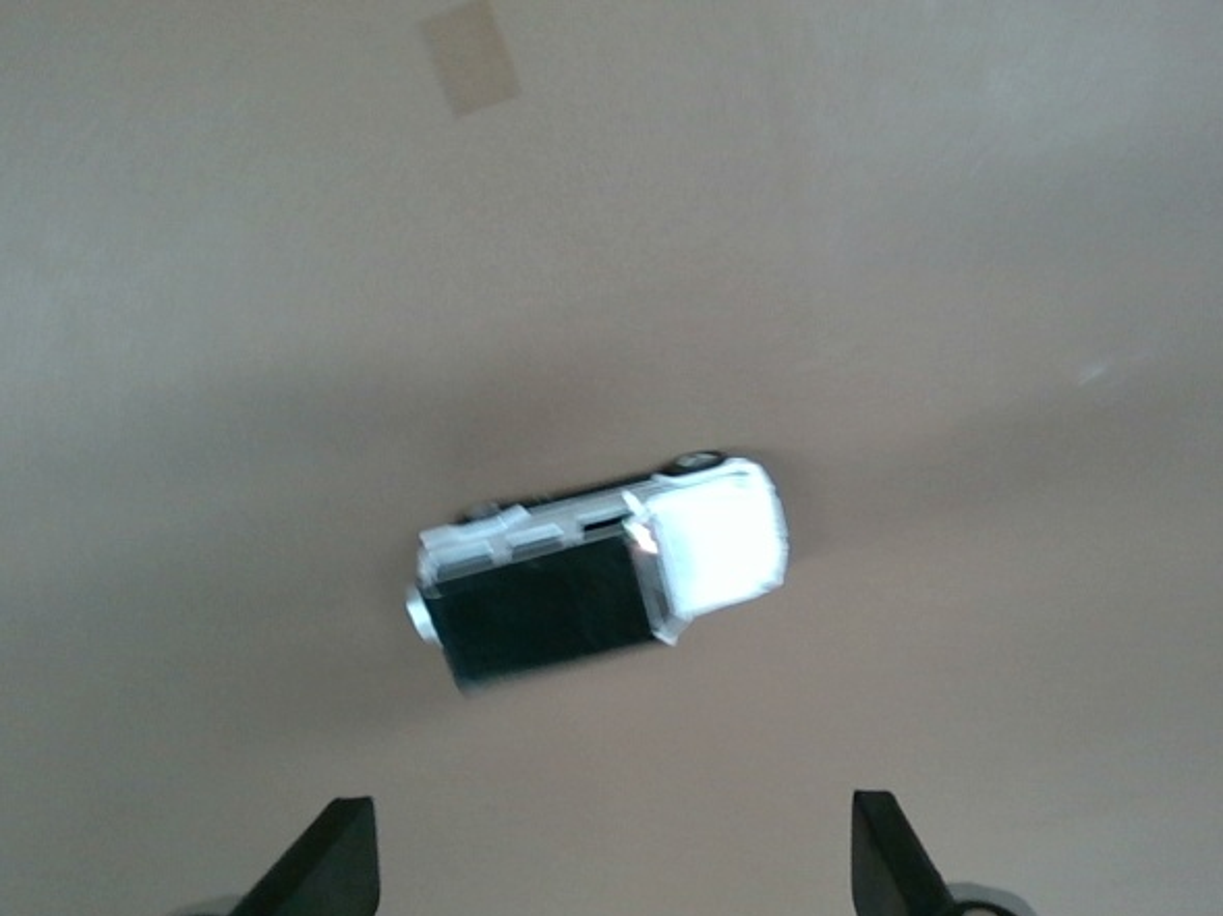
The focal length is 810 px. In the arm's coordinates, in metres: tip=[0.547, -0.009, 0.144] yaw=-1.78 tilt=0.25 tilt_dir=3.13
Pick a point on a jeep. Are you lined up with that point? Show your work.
Jeep: at (602, 583)
Where the gripper would land: (620, 589)
Gap right in the image: about -0.006 m
Gap up in the image: about 0.003 m
Image right, in the arm's axes = (cos(yaw), sin(yaw)) = (cos(-1.78), sin(-1.78)) = (-0.208, -0.978)
Image up, in the arm's axes = (-sin(yaw), cos(yaw)) = (0.978, -0.208)
Move = gap right * image right + gap up * image up = -0.006 * (-0.208, -0.978) + 0.003 * (0.978, -0.208) = (0.004, 0.005) m
Target = tip + move = (0.547, -0.009) + (0.004, 0.005) = (0.551, -0.004) m
Length of the move = sqrt(0.004^2 + 0.005^2) = 0.006 m
Lined up (within 0.02 m)? 0.006 < 0.02, so yes
